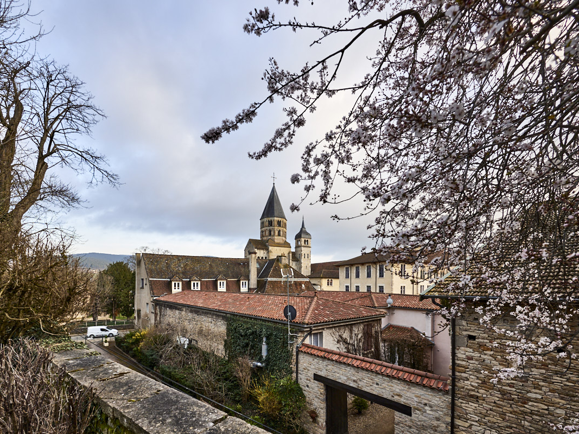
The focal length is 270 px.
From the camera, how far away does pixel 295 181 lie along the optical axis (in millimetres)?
3725

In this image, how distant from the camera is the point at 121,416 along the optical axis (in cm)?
236

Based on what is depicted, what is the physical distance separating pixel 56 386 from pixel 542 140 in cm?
470

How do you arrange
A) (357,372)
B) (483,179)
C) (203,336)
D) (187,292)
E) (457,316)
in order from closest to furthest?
(483,179), (457,316), (357,372), (203,336), (187,292)

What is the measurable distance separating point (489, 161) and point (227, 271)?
2930 centimetres

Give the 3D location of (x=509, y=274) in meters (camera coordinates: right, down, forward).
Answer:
(2.66, 0.70, 3.35)

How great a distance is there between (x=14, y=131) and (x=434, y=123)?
1030cm

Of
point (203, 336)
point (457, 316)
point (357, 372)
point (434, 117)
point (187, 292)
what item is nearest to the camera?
point (434, 117)

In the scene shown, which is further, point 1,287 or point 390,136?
point 1,287

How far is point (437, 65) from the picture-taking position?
2247mm

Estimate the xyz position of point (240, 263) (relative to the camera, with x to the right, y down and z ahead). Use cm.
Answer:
(-578, 542, 3125)

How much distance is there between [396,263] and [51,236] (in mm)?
8340

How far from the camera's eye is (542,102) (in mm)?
2149

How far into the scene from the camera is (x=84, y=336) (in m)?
23.5

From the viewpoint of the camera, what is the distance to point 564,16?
1.37m

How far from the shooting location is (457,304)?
5.36 m

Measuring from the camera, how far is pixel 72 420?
2.03 m

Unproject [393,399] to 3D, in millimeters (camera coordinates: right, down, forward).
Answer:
(2975, 5248, 7836)

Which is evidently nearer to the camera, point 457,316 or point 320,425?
point 457,316

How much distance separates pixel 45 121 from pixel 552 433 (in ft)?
54.5

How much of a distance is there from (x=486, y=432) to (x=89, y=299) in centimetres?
1186

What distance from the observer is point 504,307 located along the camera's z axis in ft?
18.9

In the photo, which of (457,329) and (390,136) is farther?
(457,329)
